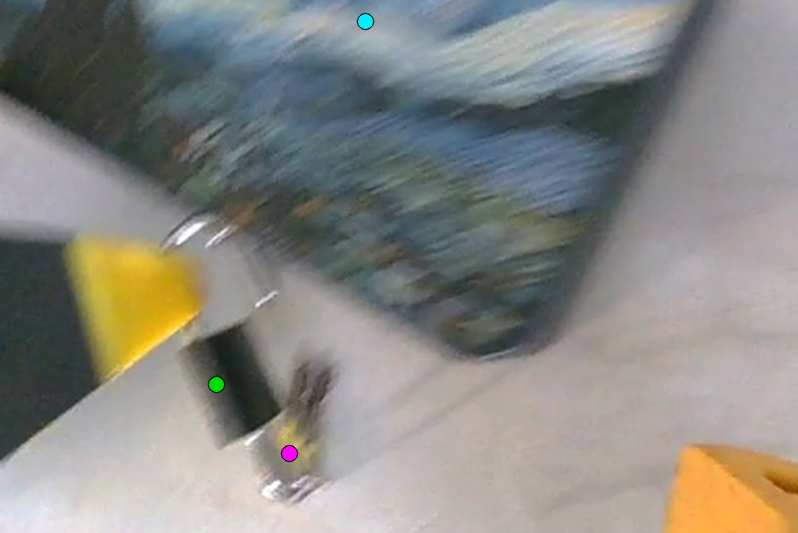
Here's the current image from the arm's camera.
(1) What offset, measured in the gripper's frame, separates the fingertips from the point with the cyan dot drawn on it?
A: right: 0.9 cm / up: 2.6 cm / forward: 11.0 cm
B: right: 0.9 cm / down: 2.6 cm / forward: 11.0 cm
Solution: A
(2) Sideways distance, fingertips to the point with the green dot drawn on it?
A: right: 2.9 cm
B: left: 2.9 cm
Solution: B
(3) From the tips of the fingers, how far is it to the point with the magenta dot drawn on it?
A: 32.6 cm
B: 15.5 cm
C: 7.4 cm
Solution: B
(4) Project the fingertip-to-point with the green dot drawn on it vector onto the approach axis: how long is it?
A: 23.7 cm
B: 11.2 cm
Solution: B
